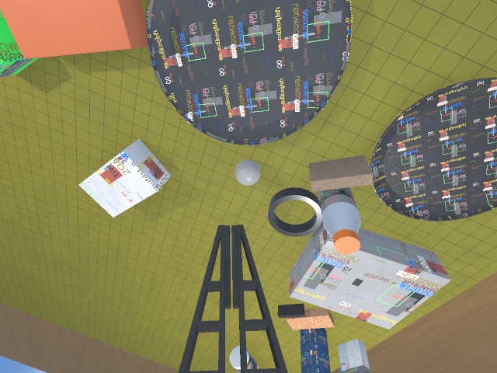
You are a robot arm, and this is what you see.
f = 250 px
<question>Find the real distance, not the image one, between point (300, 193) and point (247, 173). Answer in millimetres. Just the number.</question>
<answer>100</answer>
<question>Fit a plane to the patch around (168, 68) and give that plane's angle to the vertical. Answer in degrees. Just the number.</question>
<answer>65</answer>
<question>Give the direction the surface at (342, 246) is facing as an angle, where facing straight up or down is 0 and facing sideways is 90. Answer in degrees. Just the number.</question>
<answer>0</answer>
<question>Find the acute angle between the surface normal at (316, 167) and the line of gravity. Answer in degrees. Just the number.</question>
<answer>90</answer>
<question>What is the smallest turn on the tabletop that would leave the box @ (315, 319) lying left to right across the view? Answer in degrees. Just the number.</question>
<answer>25</answer>
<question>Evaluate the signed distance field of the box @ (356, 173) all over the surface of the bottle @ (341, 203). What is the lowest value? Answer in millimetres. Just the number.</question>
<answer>4</answer>
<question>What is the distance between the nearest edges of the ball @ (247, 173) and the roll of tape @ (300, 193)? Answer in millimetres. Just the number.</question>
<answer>50</answer>
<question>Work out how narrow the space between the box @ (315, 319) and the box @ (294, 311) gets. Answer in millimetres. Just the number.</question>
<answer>15</answer>
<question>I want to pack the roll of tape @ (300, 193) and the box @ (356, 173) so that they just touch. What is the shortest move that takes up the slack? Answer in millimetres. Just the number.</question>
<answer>33</answer>
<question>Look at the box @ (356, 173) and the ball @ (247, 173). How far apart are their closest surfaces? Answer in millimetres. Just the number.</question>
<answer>78</answer>
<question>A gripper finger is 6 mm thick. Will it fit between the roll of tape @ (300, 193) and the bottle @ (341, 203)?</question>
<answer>Yes</answer>
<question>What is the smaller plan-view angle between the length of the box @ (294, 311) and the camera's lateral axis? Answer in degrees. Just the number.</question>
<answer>21</answer>
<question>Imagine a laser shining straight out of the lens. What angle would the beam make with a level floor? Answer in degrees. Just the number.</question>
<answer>56</answer>
